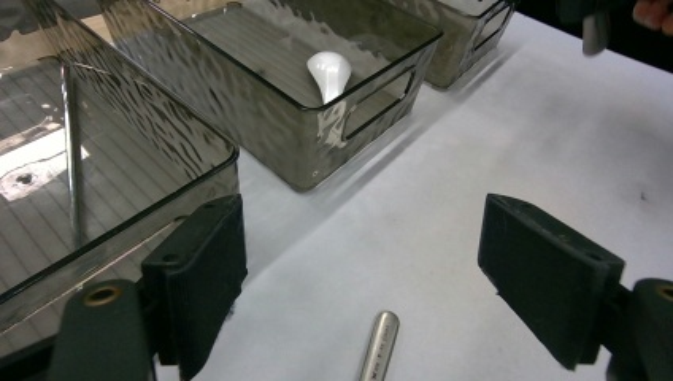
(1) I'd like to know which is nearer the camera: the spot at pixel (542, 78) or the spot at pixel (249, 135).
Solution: The spot at pixel (249, 135)
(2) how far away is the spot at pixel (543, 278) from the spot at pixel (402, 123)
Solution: 25 cm
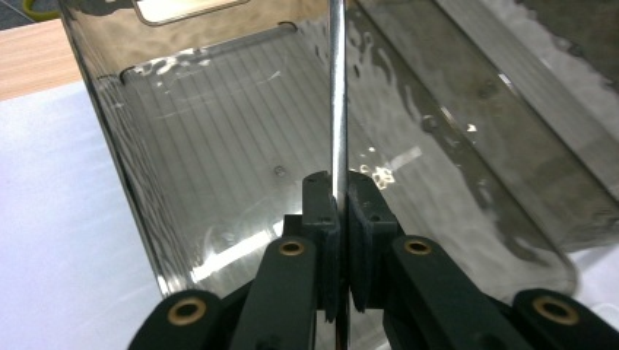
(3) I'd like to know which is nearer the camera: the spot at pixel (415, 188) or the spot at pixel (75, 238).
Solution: The spot at pixel (75, 238)
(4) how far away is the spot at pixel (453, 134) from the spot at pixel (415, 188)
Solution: 5 cm
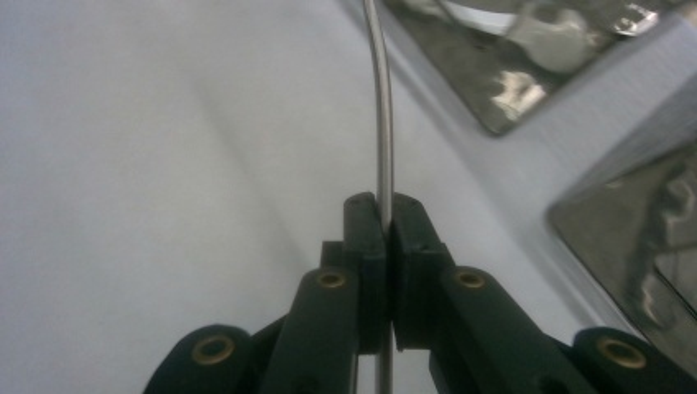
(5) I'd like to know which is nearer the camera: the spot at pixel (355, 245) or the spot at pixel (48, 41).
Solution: The spot at pixel (355, 245)
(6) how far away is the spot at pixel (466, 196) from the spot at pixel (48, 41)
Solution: 20 cm
